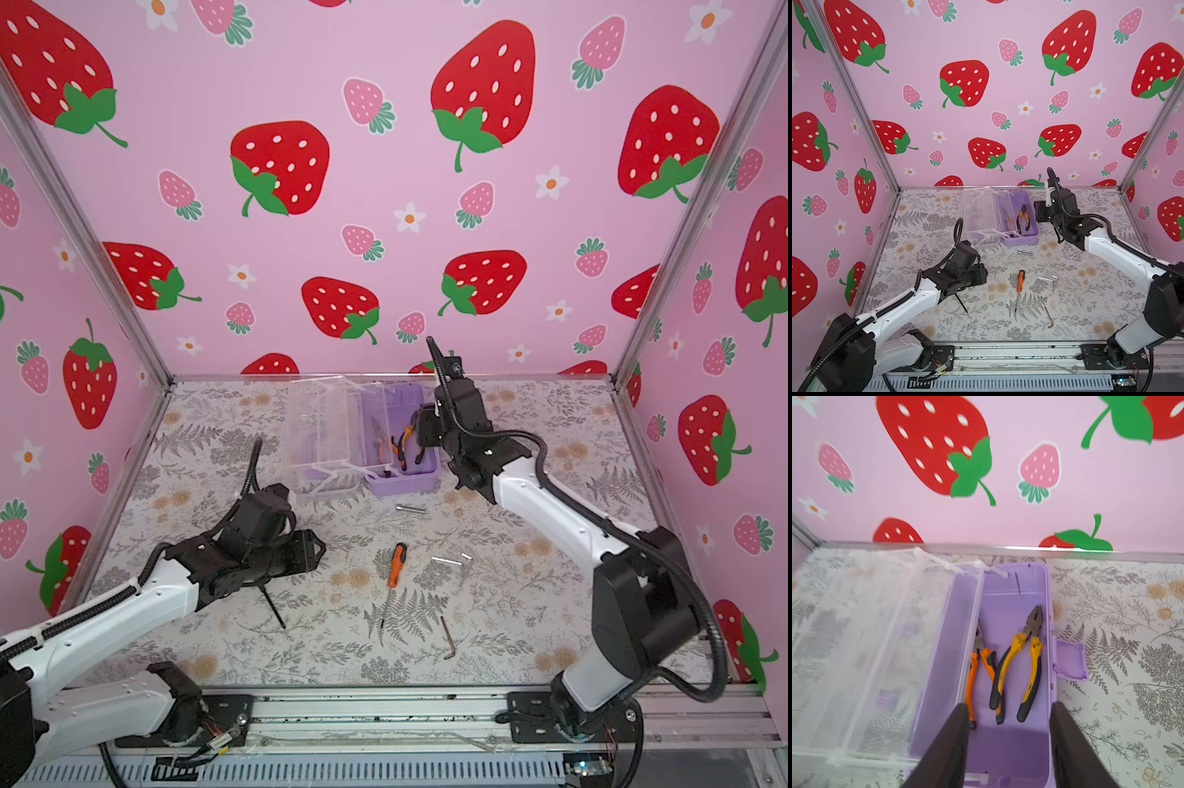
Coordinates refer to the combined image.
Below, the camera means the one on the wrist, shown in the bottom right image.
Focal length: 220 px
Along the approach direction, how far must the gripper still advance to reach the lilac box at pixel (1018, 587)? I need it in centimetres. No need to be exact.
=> ~29 centimetres
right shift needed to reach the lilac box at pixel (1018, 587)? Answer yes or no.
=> yes
